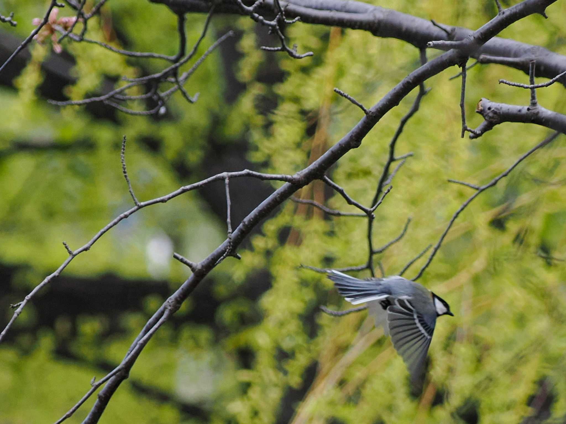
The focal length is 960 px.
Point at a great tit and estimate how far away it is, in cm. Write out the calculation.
Location: (397, 312)
Opposite edges: (332, 270), (430, 341)
Size in the image = sqrt((430 - 332)**2 + (341 - 270)**2) = 121 px
Physical size ~ 12.7 cm
Distance = focal length * physical size / size in the image = 960 * 12.7 / 121 = 100.8 cm
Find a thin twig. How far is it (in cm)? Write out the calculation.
Location: (477, 194)
Opposite edges: (413, 279), (556, 131)
Size in the image = sqrt((556 - 413)**2 + (279 - 131)**2) = 206 px
Physical size ~ 20.4 cm
Distance = focal length * physical size / size in the image = 960 * 20.4 / 206 = 95.1 cm
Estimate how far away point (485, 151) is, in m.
1.38
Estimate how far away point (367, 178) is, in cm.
127.9
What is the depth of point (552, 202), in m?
1.20
